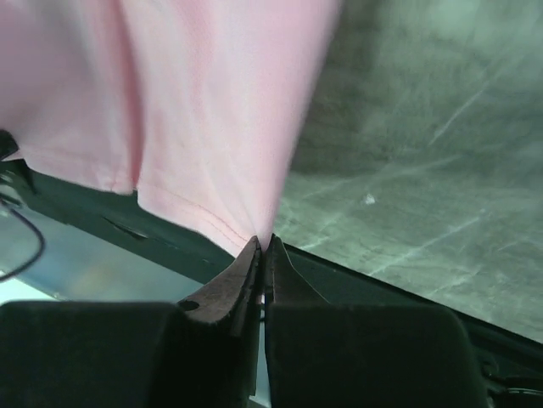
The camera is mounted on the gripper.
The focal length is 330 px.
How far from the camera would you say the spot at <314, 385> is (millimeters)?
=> 29 mm
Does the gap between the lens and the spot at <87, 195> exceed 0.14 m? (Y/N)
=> Y
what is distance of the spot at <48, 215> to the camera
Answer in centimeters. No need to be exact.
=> 41 cm
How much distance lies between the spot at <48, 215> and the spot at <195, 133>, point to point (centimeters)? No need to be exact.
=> 34 cm
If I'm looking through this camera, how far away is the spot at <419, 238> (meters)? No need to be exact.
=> 0.20 m
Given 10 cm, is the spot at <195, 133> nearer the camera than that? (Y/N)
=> N
